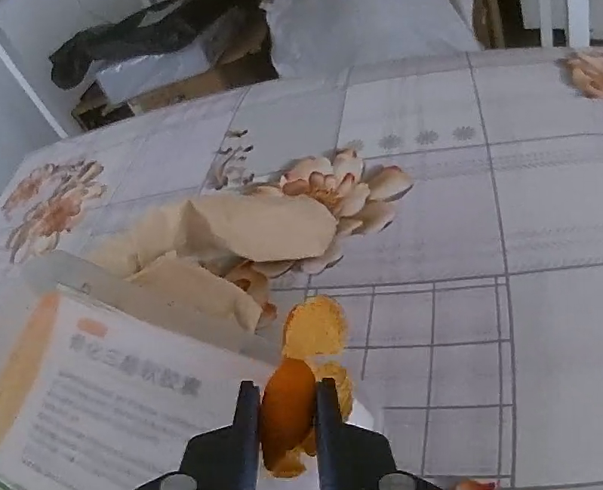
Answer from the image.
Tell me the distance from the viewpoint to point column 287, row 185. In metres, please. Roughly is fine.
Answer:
about 0.29 metres
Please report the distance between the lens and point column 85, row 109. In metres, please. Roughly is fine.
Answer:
about 1.14 metres
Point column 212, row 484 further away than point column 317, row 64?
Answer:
no
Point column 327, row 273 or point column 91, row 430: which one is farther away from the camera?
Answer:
point column 327, row 273
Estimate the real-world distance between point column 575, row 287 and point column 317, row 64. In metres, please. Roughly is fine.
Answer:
about 0.98 metres
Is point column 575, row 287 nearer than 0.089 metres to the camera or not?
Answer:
no
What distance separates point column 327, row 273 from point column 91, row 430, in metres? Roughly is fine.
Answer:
about 0.14 metres
